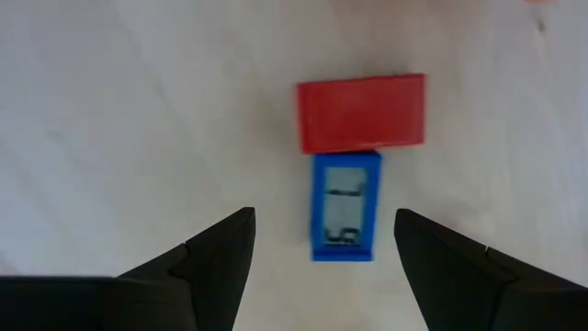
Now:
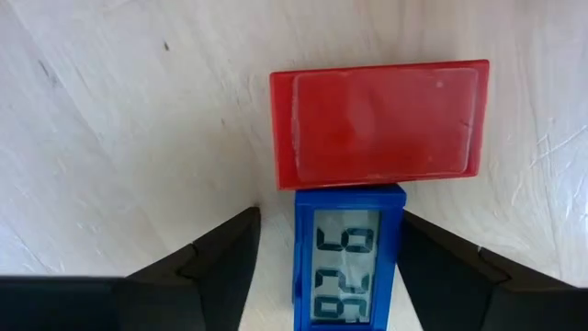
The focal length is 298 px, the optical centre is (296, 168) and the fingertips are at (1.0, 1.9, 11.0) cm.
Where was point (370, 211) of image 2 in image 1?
[359, 168]
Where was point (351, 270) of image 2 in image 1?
[348, 209]
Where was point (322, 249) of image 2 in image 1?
[329, 194]
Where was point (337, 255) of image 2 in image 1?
[339, 198]
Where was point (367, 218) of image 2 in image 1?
[357, 173]
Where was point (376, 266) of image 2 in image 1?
[363, 205]
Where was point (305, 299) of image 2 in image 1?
[318, 228]
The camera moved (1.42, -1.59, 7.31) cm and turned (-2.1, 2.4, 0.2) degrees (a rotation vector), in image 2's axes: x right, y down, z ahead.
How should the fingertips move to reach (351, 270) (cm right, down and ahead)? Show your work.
Match in image 1: (348, 209)
Lens distortion: small
Without the rotation = (348, 209) rotated by (2.1, -2.4, -0.2) degrees = (335, 198)
Disparity in y = 198 − 270 = -72 px
Pixels from centre = 198 − 168 = 30 px
Depth = (focal length × move down − pixels from centre × move ahead) ÷ disparity = (298 × (-1.59) − 30 × 7.31) ÷ (-72) = (-473.82 − 219.3) ÷ (-72) = -693.12 ÷ (-72) = 9.6 cm
Right of the camera = (x − centre x) × depth ÷ focal length = (351 − 296) × 9.6 ÷ 298 = 1.8 cm
Down from the camera = (y − centre y) × depth ÷ focal length = (270 − 168) × 9.6 ÷ 298 = 3.3 cm
Offset = (right, down, depth) − fingertips = (1.8, 3.3, 9.6) − (1.0, 1.9, 11.0) = (0.8, 1.4, -1.4) cm
Between the fingers? yes
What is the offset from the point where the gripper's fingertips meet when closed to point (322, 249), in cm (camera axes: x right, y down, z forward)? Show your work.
Match in image 1: (329, 194)
Lens distortion: small
Without the rotation = (329, 194) rotated by (2.1, -2.4, -0.2) degrees = (316, 183)
Disparity in y = 183 − 249 = -66 px
Pixels from centre = 183 − 168 = 15 px
Depth = (focal length × move down − pixels from centre × move ahead) ÷ disparity = (298 × (-1.59) − 15 × 7.31) ÷ (-66) = (-473.82 − 109.65) ÷ (-66) = -583.47 ÷ (-66) = 8.8 cm
Right of the camera = (x − centre x) × depth ÷ focal length = (322 − 296) × 8.8 ÷ 298 = 0.8 cm
Down from the camera = (y − centre y) × depth ÷ focal length = (249 − 168) × 8.8 ÷ 298 = 2.4 cm
Offset = (right, down, depth) − fingertips = (0.8, 2.4, 8.8) − (1.0, 1.9, 11.0) = (-0.2, 0.5, -2.2) cm
Between the fingers? yes
